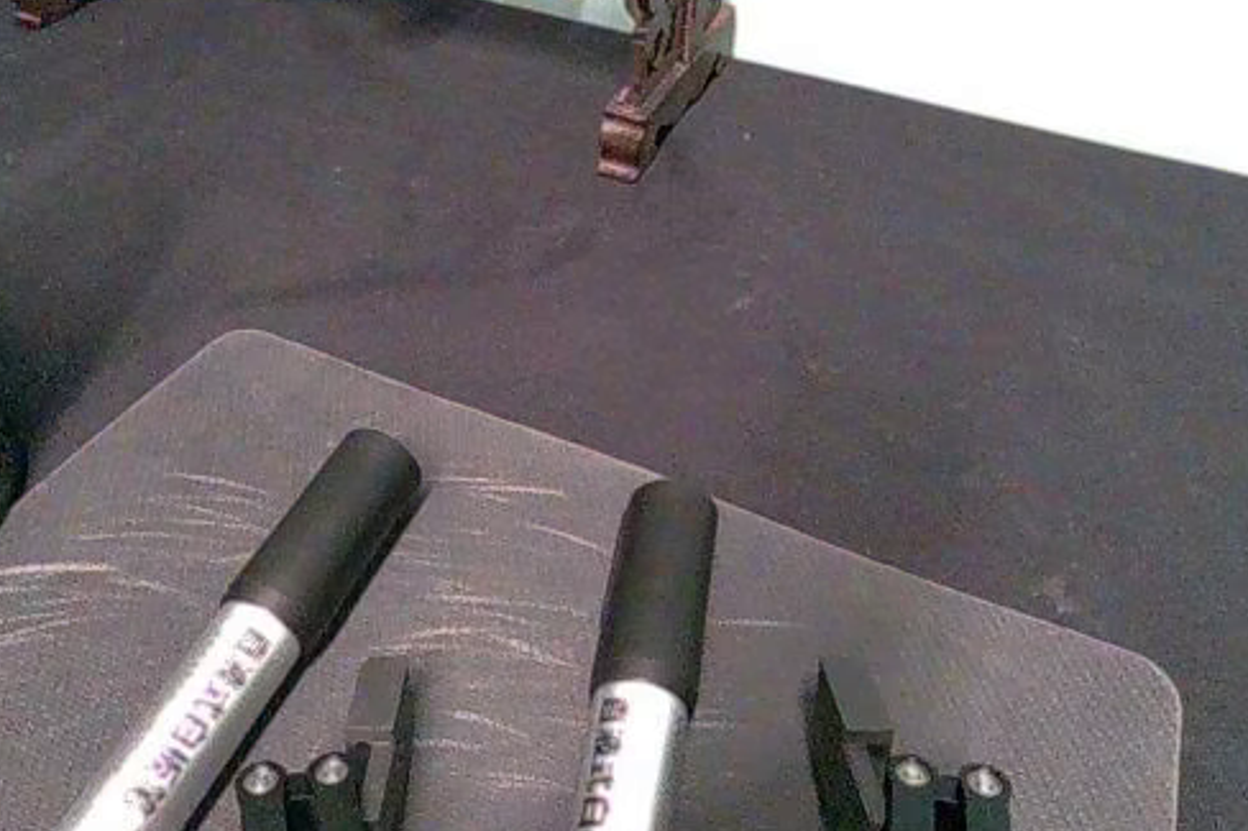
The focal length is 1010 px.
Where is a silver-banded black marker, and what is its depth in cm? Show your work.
Location: (285, 602)
Edges: (157, 703), (231, 758)
Size in the image = √((231 − 157)² + (758 − 703)²) = 92 px
Actual size ≈ 1.6 cm
Depth = focal length × actual size / size in the image = 1010 × 1.6 / 92 = 17.6 cm
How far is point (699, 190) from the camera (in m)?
0.32
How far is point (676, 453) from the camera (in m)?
0.23
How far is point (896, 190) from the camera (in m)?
0.32
